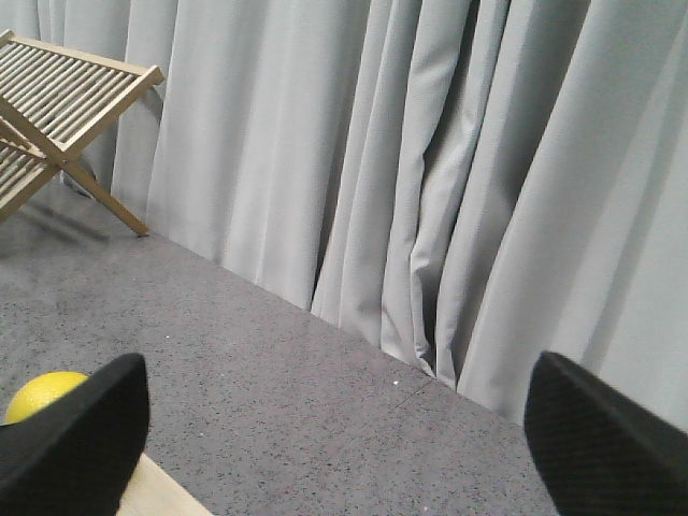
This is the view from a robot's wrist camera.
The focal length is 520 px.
Between the spot at <218, 431> and the slatted wooden rack at <54, 97>, the one that comes first in depth is the spot at <218, 431>.
The depth of the curtain at <430, 161> is 59.1 centimetres.
Measured from the camera, the spot at <554, 39> is 51.7 centimetres away.
In the real scene, the slatted wooden rack at <54, 97> and the curtain at <430, 161> are separated by 65.1 centimetres, point to point.
From where the picture was taken, the spot at <468, 267> is about 57.9 centimetres away.
The spot at <495, 363> sits 59.2 centimetres from the camera.
